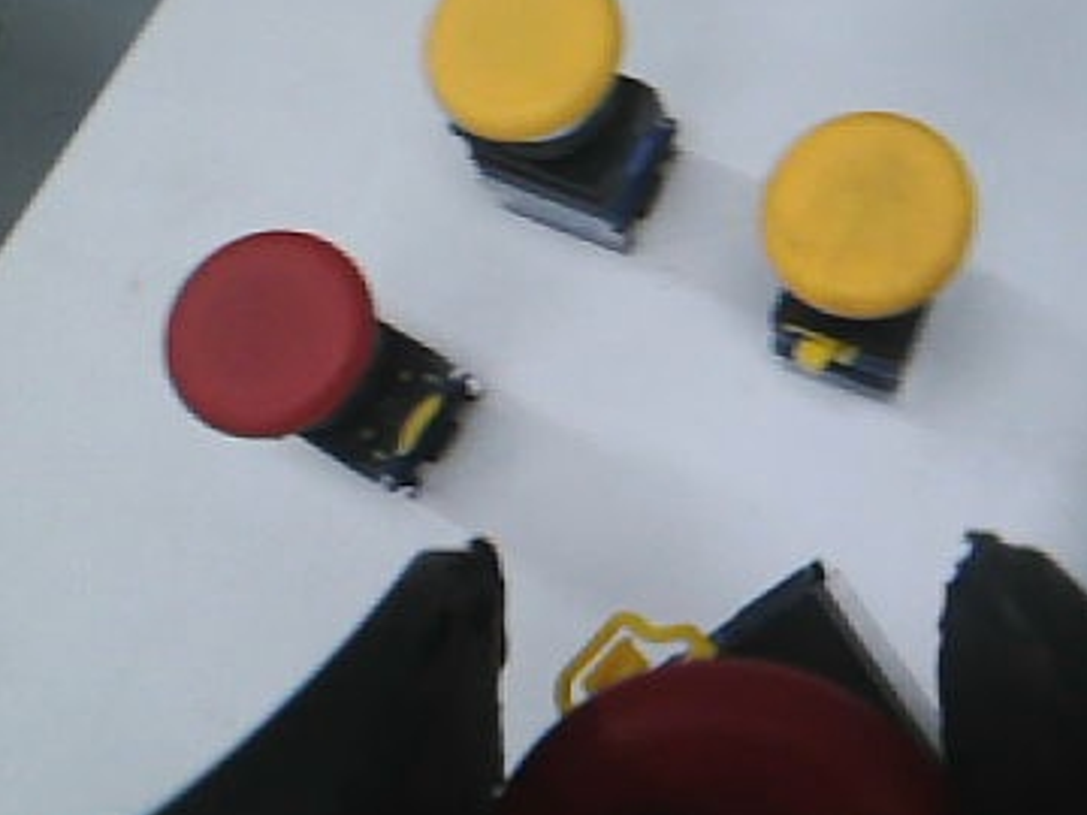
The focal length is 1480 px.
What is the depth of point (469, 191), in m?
0.350
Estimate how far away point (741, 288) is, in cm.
33.7
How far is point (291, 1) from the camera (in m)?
0.368
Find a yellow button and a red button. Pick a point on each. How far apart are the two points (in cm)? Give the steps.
Yellow button: at (526, 31), depth ≈ 27.5 cm
Red button: at (273, 324), depth ≈ 26.5 cm
Gap across the image ≈ 7.0 cm
Depth gap = 27.5 - 26.5 = 1.0 cm
Straight-line distance = √(gap across the image² + depth gap²) = √(7.0² + 1.0²) = 7.1 cm
